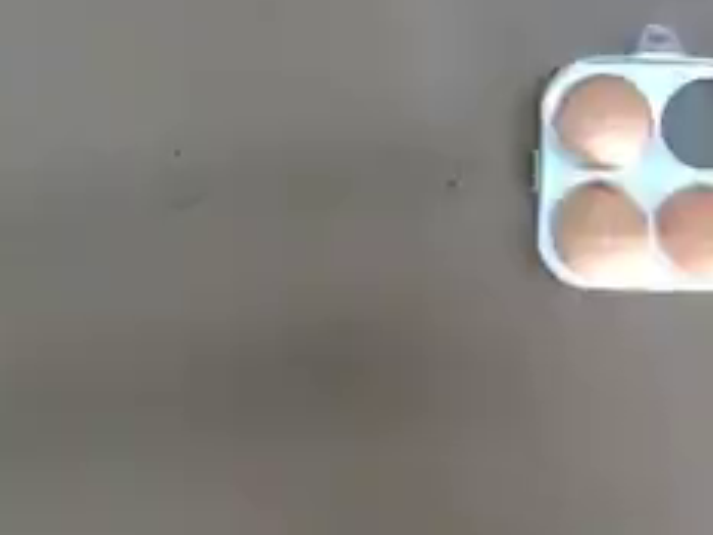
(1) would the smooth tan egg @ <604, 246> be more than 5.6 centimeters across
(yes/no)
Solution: No
